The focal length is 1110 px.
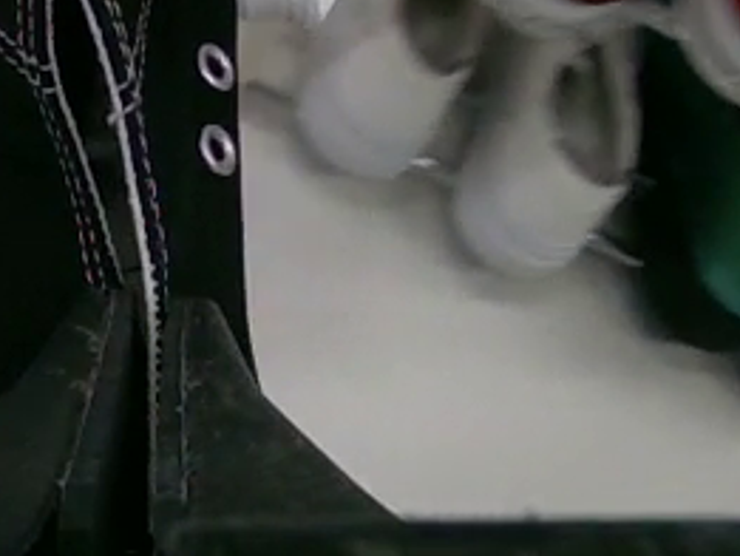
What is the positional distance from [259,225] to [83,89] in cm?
42.6

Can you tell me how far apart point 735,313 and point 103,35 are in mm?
515

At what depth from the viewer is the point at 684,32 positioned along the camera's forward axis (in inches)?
18.43

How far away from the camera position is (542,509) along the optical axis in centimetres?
59.1

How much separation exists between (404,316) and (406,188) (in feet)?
0.25

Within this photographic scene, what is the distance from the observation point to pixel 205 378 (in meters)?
0.11

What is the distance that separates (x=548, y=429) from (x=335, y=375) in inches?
4.88

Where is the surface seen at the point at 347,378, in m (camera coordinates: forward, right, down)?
(0.564, -0.013, 0.049)

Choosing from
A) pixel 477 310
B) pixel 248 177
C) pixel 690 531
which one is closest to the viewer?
pixel 690 531

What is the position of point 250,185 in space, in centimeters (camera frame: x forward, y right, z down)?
(57.4, -6.3, -4.8)

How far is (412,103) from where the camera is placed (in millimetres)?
531

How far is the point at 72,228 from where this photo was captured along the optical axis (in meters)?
0.14

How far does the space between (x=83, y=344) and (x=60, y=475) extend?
0.03 meters

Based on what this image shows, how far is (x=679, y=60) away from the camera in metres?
0.64

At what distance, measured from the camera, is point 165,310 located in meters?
0.14

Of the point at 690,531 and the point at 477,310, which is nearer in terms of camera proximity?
the point at 690,531

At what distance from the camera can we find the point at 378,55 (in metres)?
0.52

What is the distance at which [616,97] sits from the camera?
1.900 feet

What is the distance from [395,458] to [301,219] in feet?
0.42

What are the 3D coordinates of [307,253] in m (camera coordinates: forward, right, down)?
(0.579, -0.033, -0.013)

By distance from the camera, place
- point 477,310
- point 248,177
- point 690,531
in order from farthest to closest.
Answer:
1. point 477,310
2. point 248,177
3. point 690,531

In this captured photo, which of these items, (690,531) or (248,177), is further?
(248,177)
